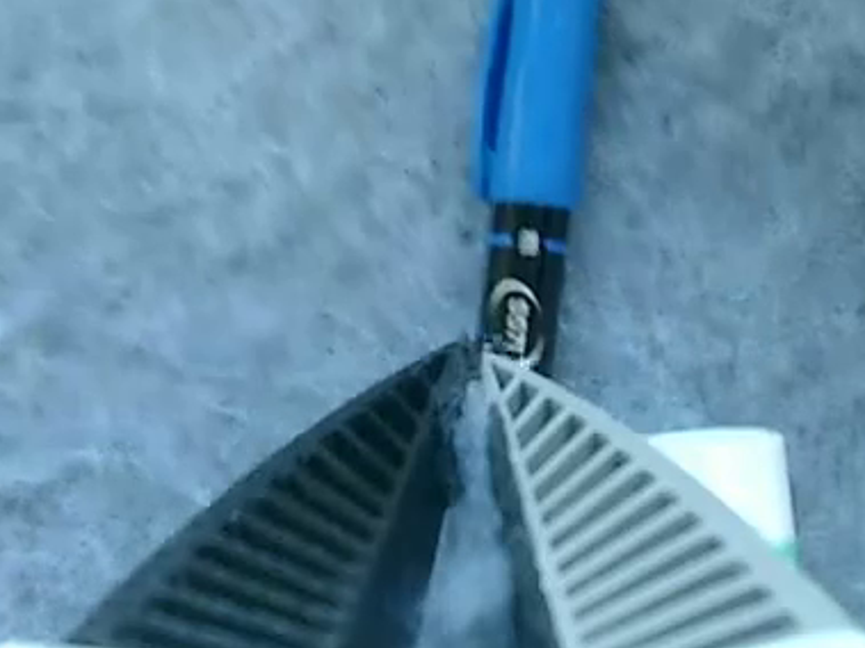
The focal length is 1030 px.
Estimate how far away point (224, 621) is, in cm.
8.6
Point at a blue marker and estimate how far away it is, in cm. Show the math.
Position in the image: (544, 10)
Edges: (475, 132), (584, 143)
Size in the image = sqrt((584 - 475)**2 + (143 - 132)**2) = 110 px
Real size ~ 1.5 cm
Depth = focal length * real size / size in the image = 1030 * 1.5 / 110 = 14.0 cm
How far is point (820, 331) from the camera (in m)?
0.140
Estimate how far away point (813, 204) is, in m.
0.142
